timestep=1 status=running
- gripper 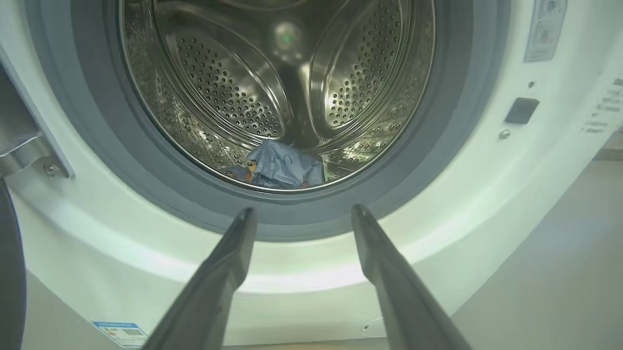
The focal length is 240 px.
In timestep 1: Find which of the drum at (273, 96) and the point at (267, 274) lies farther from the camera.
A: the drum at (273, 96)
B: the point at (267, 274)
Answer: A
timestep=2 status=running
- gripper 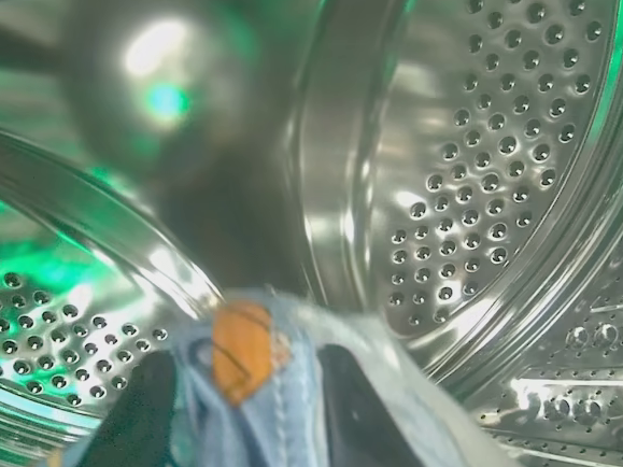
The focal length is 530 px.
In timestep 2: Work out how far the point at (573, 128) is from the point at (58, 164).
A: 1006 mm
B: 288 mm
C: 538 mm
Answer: B
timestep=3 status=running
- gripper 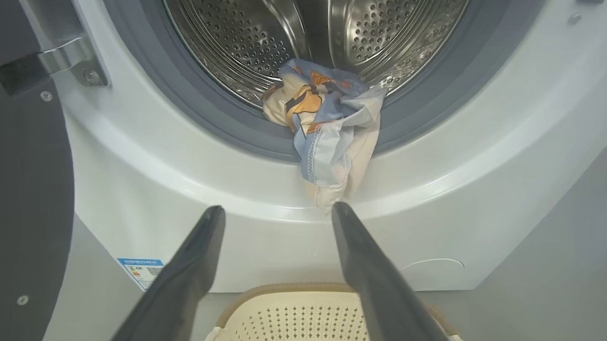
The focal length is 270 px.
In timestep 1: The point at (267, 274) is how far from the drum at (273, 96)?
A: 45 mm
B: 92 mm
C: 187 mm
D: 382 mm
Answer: D
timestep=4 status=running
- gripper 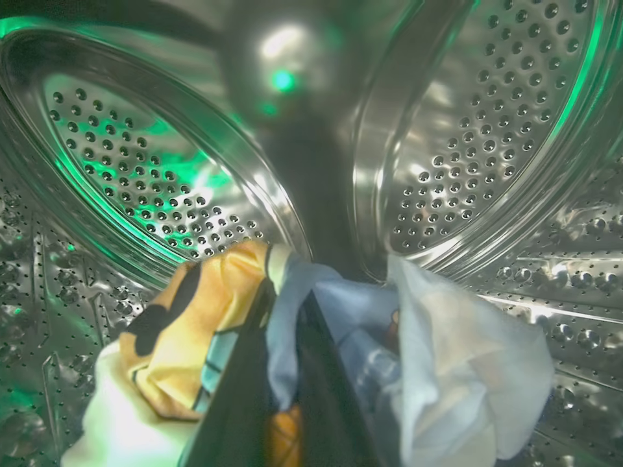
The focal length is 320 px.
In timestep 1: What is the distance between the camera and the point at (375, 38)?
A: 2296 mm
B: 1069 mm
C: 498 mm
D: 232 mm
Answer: C
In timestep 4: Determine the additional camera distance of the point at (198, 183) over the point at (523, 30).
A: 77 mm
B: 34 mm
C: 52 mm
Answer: A
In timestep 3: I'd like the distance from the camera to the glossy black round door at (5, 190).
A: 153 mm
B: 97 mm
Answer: A
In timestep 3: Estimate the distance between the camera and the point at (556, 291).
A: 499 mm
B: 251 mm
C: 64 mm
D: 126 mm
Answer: A
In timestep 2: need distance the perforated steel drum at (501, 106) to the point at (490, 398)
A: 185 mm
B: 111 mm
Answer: A
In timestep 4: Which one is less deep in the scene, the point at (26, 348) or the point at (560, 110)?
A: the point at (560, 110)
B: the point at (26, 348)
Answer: B
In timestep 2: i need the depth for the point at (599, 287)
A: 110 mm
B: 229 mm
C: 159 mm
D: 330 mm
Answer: D
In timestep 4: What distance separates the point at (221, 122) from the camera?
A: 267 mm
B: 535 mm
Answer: A
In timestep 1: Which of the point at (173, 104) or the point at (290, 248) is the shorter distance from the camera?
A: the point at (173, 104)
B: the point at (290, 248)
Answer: B
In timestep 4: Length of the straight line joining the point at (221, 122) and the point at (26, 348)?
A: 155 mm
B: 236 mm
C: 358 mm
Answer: B
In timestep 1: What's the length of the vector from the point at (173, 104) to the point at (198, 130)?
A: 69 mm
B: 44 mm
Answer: A
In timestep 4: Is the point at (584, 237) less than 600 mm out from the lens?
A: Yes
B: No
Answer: A
